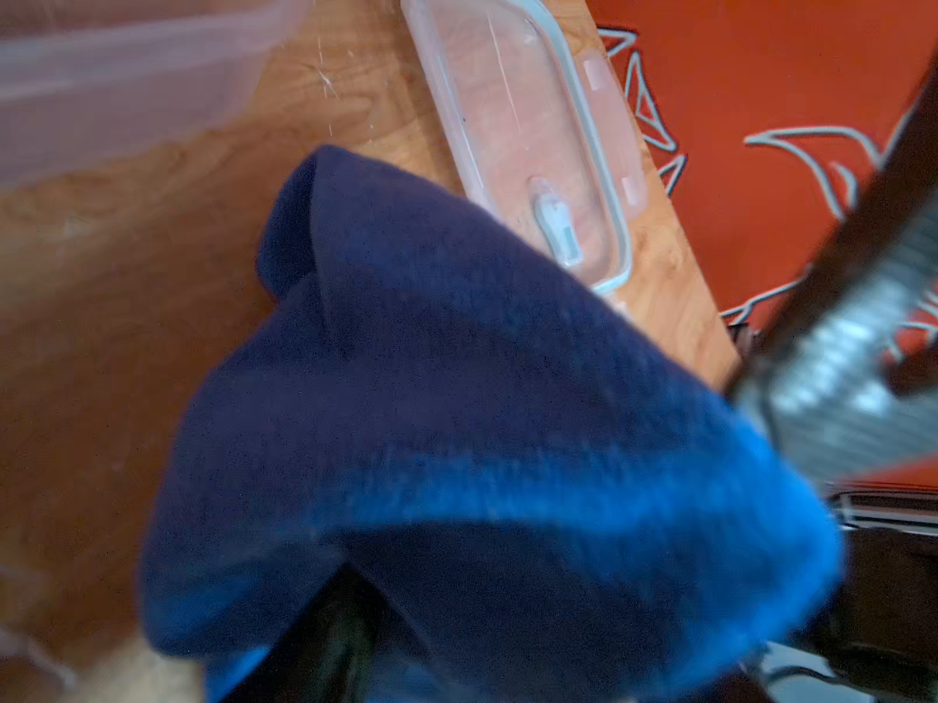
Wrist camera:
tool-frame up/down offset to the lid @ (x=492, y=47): up 131 mm
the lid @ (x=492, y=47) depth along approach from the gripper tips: 242 mm
